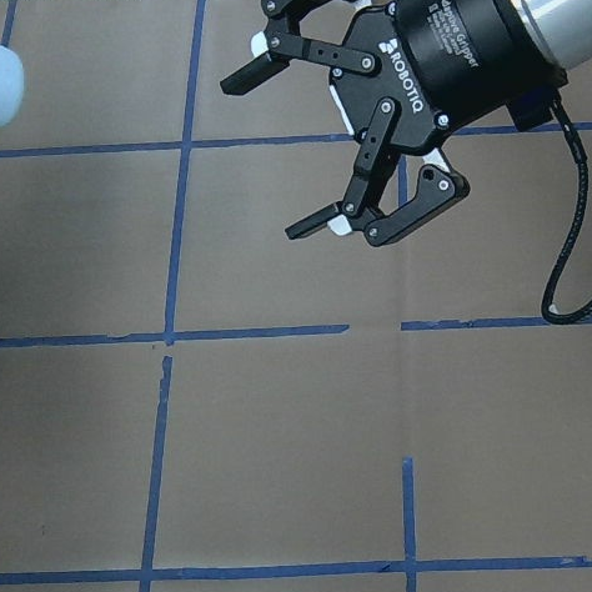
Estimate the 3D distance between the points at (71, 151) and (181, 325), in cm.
26.5
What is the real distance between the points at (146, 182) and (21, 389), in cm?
26.6
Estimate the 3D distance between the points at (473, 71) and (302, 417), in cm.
48.8
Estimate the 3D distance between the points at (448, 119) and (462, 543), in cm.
45.7
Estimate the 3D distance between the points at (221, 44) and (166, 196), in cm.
21.9
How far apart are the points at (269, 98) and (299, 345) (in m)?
0.322
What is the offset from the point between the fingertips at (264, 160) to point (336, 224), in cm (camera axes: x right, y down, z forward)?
4.3, 4.0, -1.9
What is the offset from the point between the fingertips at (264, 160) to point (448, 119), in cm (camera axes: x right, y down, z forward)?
10.4, -0.9, -6.0
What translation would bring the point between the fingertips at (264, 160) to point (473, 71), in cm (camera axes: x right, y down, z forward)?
11.4, -2.6, -8.4
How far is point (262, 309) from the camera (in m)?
0.900
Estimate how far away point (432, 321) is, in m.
0.884
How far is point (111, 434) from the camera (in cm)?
85.6
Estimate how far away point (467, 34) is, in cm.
41.7
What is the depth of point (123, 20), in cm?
108.2
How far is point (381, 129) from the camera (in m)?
0.460
